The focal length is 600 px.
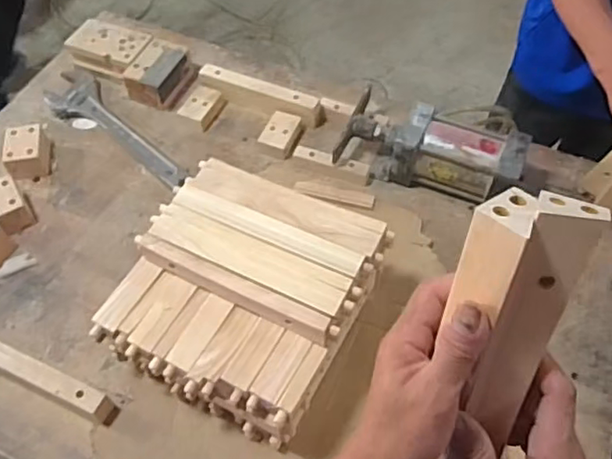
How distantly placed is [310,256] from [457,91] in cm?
176.1

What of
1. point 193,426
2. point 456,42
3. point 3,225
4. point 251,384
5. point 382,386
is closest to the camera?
point 382,386

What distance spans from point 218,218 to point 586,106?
673 millimetres

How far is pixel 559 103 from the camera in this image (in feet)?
3.423

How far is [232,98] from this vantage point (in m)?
1.055

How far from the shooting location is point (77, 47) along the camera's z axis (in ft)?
3.595

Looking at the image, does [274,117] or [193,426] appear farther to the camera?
[274,117]

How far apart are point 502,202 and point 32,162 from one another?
2.736 ft

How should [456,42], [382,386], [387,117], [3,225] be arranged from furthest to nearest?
1. [456,42]
2. [387,117]
3. [3,225]
4. [382,386]

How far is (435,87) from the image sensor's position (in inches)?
90.29

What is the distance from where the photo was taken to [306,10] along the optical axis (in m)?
2.511

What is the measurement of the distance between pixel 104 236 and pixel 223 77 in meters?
0.345

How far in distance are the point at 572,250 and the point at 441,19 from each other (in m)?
2.270

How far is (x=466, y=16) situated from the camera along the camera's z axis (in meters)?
2.362

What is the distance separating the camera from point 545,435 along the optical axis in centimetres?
38.5

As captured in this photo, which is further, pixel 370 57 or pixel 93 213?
pixel 370 57

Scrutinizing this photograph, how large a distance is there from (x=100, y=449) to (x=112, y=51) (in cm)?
67.2

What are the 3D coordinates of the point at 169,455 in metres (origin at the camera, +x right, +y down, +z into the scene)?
(-0.167, 0.275, 0.729)

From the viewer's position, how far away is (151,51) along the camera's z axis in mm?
1063

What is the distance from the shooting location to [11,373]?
0.766m

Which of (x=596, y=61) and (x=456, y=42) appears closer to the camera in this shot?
(x=596, y=61)

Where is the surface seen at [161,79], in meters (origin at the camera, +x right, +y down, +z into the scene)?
(-0.247, -0.257, 1.024)

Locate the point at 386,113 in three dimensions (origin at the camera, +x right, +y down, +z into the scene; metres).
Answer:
(0.142, -0.203, 1.050)
